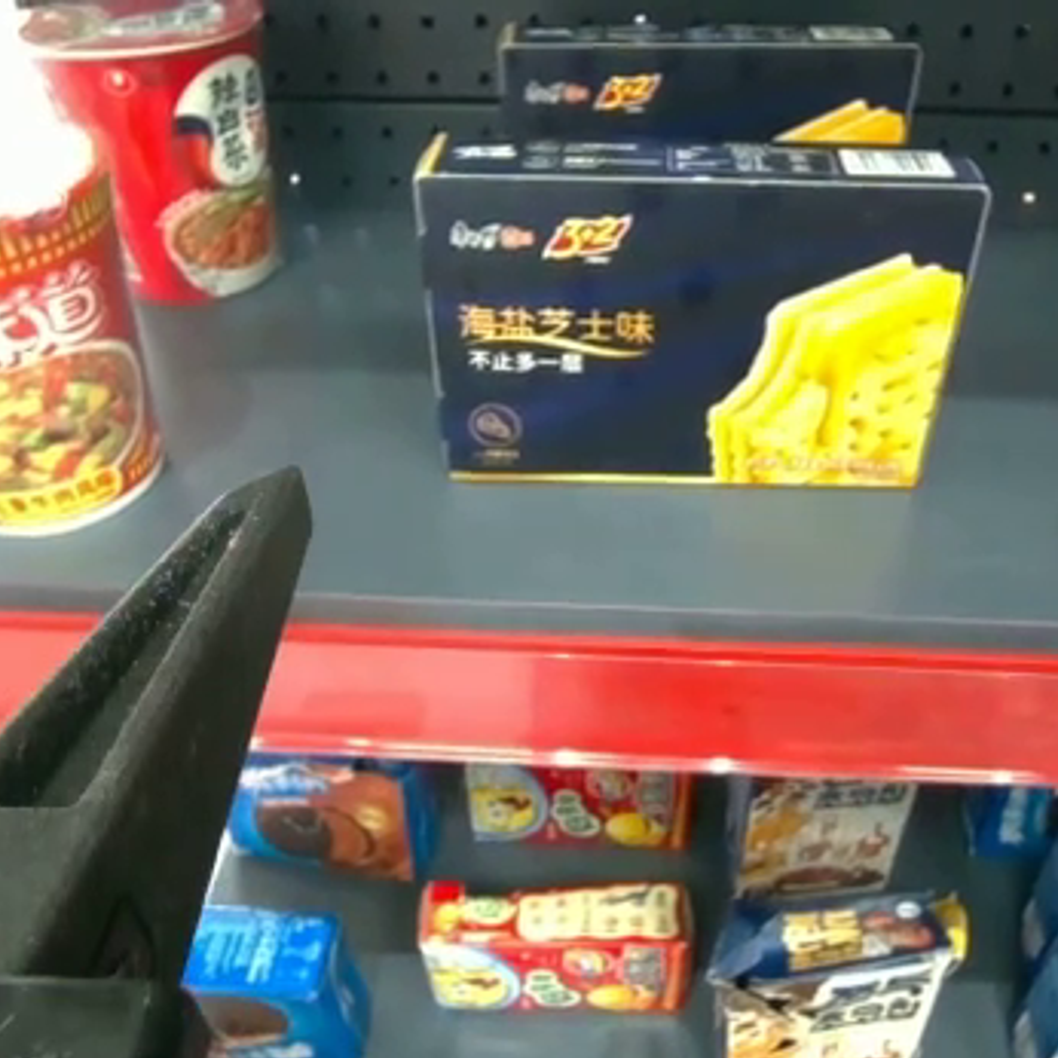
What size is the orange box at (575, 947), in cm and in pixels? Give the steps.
Actual size ≈ 15.3 cm
Opposite edges: (420, 945), (689, 949)
Size in pixels = √((689 - 420)² + (949 - 945)²) = 269 px
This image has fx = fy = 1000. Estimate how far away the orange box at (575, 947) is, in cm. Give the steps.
Distance = focal length · actual size / size in pixels = 1000 · 15.3 / 269 = 56.9 cm
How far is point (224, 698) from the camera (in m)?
0.102
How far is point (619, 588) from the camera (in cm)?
29.3
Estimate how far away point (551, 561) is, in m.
0.301
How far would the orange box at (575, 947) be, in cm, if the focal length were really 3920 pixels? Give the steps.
Distance = focal length · actual size / size in pixels = 3920 · 15.3 / 269 = 223.0 cm
